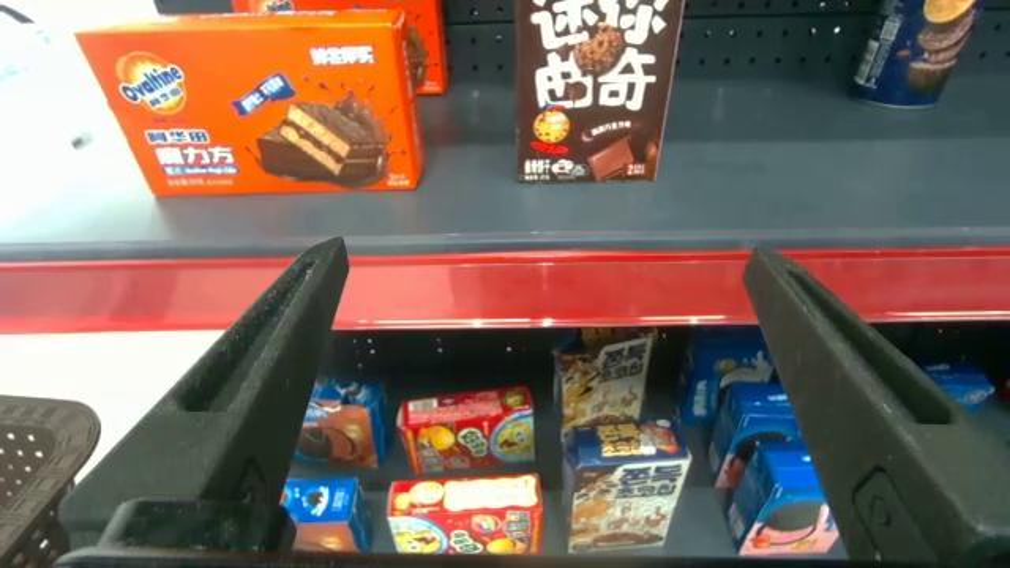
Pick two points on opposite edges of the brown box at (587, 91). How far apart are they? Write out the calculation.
True span: about 8.9 cm
Opposite edges: (518, 91), (669, 91)
Span in the image = 669 - 518 = 151 px
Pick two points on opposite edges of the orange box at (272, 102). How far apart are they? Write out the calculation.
True span: about 17.3 cm
Opposite edges: (113, 107), (414, 99)
Span in the image = sqrt((414 - 113)^2 + (107 - 99)^2) = 301 px
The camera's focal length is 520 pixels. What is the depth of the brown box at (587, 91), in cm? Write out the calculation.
Distance from the camera = focal length * true span / span in the image = 520 * 8.9 / 151 = 30.6 cm
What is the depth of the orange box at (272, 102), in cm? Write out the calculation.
Distance from the camera = focal length * true span / span in the image = 520 * 17.3 / 301 = 29.9 cm
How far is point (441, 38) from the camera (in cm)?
44.4
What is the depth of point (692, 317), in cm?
28.6
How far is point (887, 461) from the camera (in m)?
0.077
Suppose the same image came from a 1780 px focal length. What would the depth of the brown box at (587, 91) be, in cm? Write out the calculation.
Distance from the camera = focal length * true span / span in the image = 1780 * 8.9 / 151 = 104.9 cm
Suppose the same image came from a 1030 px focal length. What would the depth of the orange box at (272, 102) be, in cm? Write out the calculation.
Distance from the camera = focal length * true span / span in the image = 1030 * 17.3 / 301 = 59.2 cm
